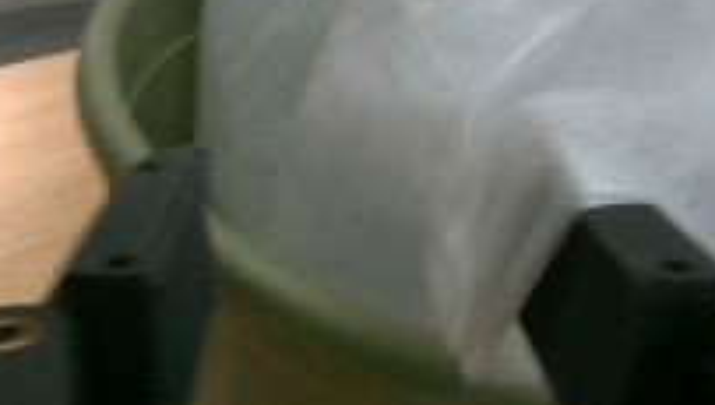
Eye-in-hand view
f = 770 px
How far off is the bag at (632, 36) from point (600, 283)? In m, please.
0.074
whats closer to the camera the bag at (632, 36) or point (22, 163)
bag at (632, 36)
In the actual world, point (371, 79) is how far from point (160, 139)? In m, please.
0.129
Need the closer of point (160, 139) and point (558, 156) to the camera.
point (558, 156)
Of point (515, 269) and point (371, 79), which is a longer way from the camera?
point (371, 79)
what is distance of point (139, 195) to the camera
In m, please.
0.098
